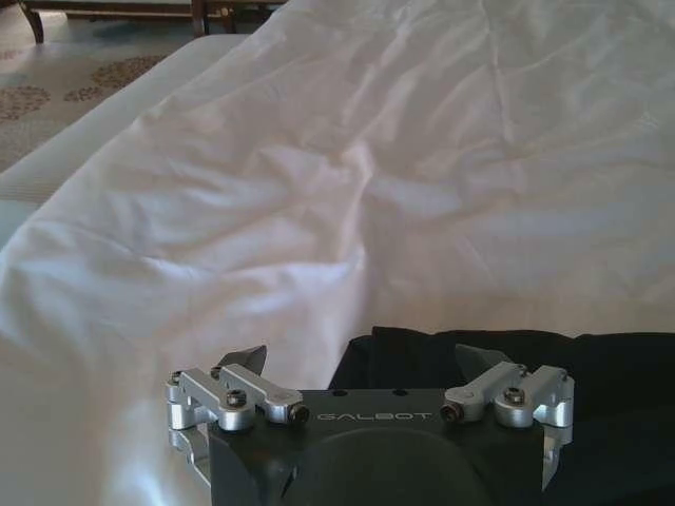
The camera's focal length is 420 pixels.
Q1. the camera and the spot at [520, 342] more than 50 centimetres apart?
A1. nope

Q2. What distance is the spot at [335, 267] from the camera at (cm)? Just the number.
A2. 32.4

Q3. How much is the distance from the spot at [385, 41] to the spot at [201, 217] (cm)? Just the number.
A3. 58.6

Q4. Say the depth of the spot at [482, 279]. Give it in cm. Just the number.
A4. 33.3

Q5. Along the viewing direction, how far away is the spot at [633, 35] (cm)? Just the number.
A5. 76.9

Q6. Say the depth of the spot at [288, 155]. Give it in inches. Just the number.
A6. 18.8

